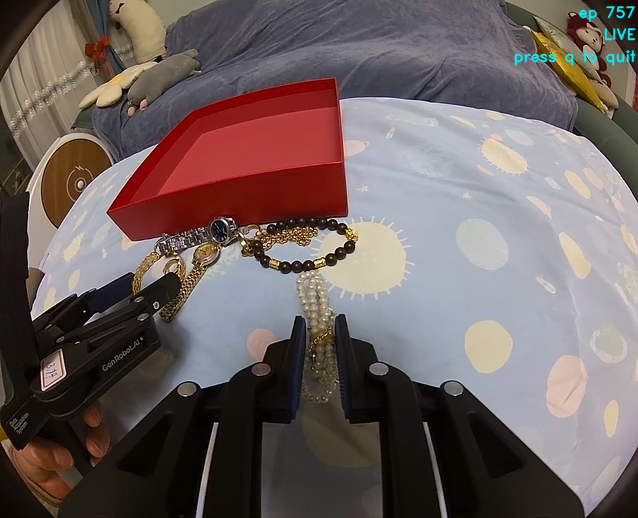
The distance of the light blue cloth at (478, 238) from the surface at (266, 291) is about 16.0 cm.
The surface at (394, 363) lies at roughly 12.1 cm from the camera.
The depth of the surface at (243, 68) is 73.6 cm.
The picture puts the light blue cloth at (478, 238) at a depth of 15.8 cm.
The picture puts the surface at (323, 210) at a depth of 18.3 cm.
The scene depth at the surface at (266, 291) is 16.1 cm.
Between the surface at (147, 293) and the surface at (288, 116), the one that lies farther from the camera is the surface at (288, 116).
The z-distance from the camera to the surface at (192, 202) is 18.1 cm.
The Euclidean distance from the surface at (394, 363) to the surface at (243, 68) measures 108.8 cm.
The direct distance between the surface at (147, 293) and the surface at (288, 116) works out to 30.9 cm.
